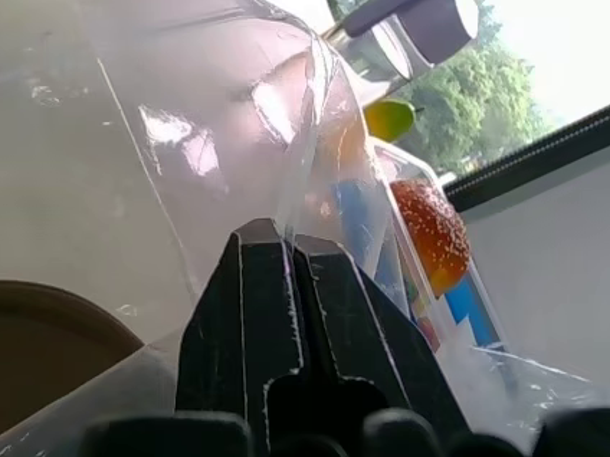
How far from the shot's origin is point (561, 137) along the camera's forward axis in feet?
2.249

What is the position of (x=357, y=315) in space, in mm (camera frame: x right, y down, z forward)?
(6, 11, 73)

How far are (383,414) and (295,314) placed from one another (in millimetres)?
16

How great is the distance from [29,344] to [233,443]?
128 millimetres

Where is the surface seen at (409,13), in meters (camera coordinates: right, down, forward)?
(0.059, -0.123, 0.329)

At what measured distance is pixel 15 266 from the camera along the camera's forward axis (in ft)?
0.632

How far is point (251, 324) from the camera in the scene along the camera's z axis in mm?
70

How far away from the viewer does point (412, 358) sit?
0.226ft

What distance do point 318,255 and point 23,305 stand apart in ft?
0.389

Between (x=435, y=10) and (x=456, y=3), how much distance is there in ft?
0.040

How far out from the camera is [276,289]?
7.5 cm

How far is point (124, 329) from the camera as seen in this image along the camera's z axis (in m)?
0.191

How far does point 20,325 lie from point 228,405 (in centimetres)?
12.6

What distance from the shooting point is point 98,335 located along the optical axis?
18.0cm

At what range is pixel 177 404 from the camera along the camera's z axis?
63mm

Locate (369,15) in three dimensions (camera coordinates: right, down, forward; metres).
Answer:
(0.036, -0.123, 0.330)

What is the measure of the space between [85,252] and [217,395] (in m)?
0.183

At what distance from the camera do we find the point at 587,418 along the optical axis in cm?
5.9
